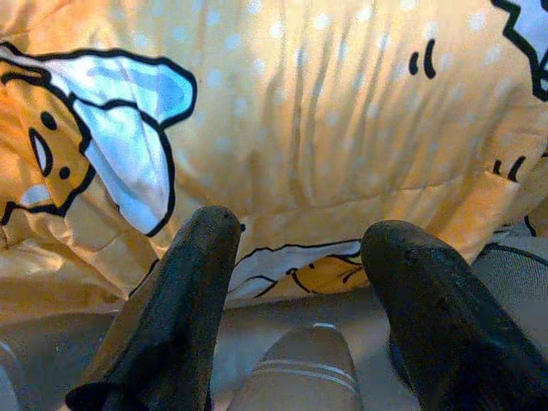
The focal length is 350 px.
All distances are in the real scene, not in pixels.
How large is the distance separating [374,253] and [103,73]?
0.24m

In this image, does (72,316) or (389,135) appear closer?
(389,135)

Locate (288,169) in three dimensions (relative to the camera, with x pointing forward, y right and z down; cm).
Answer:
(27.3, 1.2, -2.6)

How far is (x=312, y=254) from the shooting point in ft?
1.33

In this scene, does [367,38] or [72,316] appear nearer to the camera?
[367,38]

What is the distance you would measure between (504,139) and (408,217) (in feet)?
0.35

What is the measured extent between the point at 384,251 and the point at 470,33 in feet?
0.71

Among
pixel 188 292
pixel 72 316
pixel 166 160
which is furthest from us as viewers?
pixel 72 316

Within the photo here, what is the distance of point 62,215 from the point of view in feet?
0.88

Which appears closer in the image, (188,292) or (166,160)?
(188,292)

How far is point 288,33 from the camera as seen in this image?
9.44 inches

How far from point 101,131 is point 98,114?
0.040 feet

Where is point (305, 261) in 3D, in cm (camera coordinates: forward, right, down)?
(42.0, 3.8, 7.0)

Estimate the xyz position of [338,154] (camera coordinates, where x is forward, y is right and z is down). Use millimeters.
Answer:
(269, 50, -38)

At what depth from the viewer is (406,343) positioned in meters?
0.08

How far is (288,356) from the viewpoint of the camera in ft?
0.79

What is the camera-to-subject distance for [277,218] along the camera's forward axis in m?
0.32

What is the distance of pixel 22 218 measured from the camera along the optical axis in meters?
0.27

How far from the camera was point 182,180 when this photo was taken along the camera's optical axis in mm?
259

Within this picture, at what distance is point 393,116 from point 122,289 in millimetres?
301

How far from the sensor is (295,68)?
0.786ft

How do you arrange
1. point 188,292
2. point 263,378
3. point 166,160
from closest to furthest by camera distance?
point 188,292 < point 263,378 < point 166,160

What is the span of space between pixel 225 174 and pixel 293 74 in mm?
86
